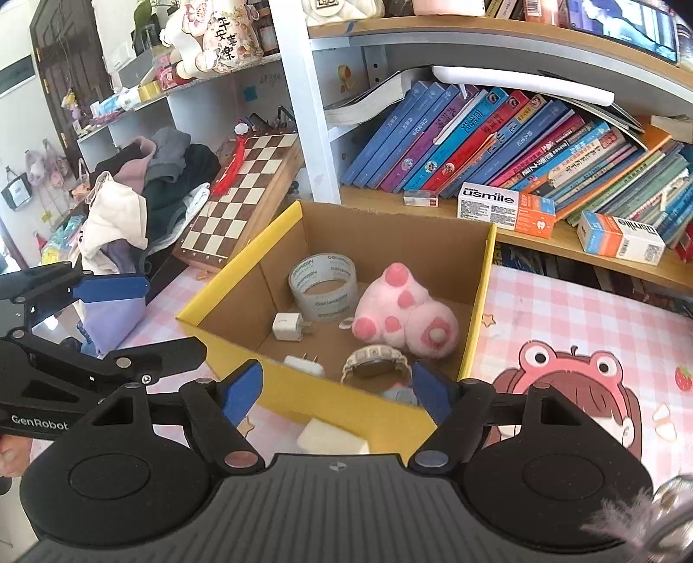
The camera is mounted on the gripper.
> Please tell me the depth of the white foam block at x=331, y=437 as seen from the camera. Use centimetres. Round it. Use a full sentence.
The camera sees the white foam block at x=331, y=437 at a depth of 24 centimetres.
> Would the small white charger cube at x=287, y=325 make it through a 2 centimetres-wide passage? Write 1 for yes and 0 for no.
0
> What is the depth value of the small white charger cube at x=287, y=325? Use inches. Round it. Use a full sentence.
From where the picture was taken, the small white charger cube at x=287, y=325 is about 14 inches away.
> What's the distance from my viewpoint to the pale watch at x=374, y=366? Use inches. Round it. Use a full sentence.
Measured from the camera, the pale watch at x=374, y=366 is 12 inches away.
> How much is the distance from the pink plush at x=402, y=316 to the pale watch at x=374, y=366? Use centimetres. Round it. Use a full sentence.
The real-world distance between the pink plush at x=402, y=316 and the pale watch at x=374, y=366 is approximately 5 centimetres.
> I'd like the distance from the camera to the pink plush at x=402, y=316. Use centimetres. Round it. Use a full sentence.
The pink plush at x=402, y=316 is at a depth of 30 centimetres.
